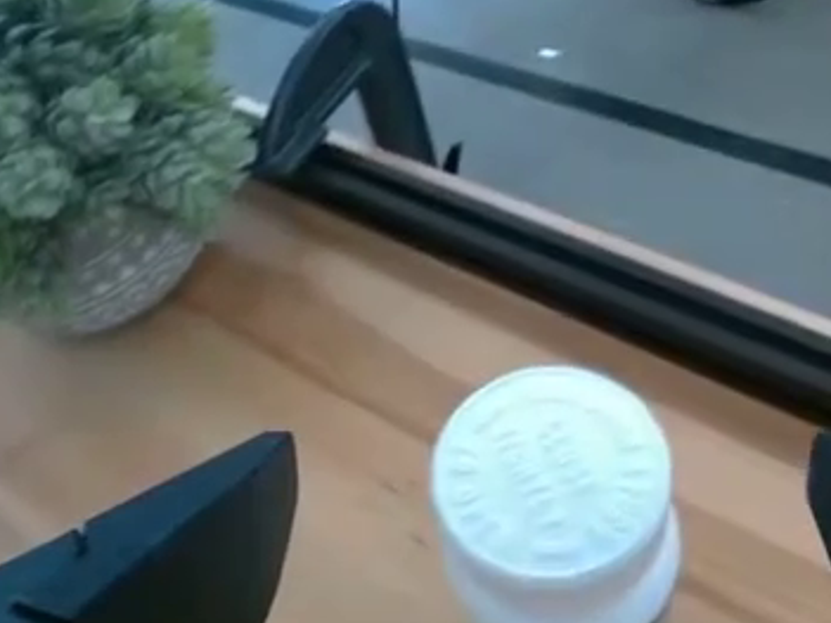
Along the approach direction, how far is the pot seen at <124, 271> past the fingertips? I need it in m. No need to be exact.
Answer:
Roughly 0.17 m
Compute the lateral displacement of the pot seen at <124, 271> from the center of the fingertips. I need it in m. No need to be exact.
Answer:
0.14 m left
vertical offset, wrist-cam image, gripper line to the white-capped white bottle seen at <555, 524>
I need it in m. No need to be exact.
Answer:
0.02 m down
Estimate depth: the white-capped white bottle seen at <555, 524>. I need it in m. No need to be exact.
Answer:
Roughly 0.13 m
